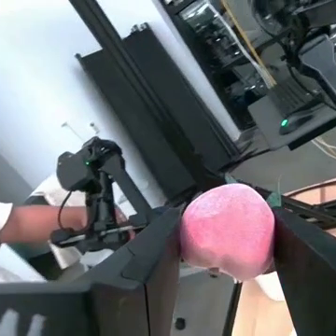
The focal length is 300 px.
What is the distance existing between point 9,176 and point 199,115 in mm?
2053

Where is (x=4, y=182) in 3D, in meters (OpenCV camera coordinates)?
(-1.619, 0.144, 3.191)

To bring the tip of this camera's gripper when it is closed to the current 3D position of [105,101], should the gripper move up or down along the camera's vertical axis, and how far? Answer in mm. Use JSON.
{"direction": "up", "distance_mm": 713}

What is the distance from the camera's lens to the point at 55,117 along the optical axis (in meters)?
3.028

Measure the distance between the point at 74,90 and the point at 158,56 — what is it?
93.6 centimetres

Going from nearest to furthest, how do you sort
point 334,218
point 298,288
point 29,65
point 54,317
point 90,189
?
point 54,317 → point 298,288 → point 334,218 → point 90,189 → point 29,65

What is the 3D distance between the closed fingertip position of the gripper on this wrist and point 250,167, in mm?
3095

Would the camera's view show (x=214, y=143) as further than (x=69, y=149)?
Yes

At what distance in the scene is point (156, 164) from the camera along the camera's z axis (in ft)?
10.893

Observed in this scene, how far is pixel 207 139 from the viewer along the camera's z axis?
131.08 inches

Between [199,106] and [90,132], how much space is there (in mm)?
1175

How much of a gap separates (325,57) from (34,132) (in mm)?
2999

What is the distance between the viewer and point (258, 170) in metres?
2.915

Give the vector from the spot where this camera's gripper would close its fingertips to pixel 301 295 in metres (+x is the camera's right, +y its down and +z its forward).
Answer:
(0.012, 0.015, -0.032)

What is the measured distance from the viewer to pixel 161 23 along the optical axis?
3.463m

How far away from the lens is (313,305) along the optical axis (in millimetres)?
69

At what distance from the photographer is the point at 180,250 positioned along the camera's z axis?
9.6 cm

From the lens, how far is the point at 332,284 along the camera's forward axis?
2.36 inches

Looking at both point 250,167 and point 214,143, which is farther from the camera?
point 214,143

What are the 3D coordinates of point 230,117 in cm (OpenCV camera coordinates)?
(78.1, -62.5, 372.3)

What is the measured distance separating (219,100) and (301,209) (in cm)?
321.5

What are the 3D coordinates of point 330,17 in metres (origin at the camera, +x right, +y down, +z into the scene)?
(0.252, -0.234, 0.441)

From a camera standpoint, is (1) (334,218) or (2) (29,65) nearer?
(1) (334,218)

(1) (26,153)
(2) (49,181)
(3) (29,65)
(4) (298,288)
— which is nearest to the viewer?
(4) (298,288)

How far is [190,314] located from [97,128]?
2044mm

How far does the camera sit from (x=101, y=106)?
3.213 m

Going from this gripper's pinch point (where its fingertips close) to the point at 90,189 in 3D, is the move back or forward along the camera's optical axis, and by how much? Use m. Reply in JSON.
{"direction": "forward", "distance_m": 0.608}
